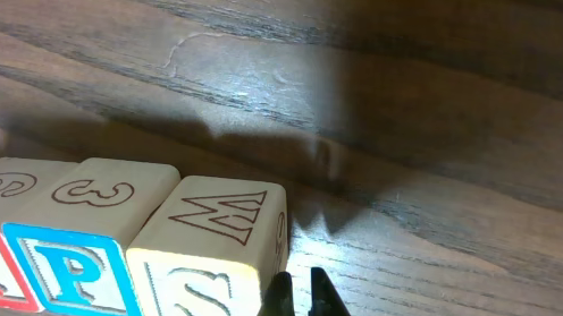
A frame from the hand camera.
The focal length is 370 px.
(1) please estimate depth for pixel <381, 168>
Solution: Around 0.091 m.
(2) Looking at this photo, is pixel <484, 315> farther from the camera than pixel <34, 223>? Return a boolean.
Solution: True
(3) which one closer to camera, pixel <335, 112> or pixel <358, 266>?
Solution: Pixel <335, 112>.
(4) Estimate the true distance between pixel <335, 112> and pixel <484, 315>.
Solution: About 0.078 m, straight-line.
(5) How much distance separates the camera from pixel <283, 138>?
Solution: About 0.092 m.
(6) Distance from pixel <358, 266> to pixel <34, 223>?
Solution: 0.084 m
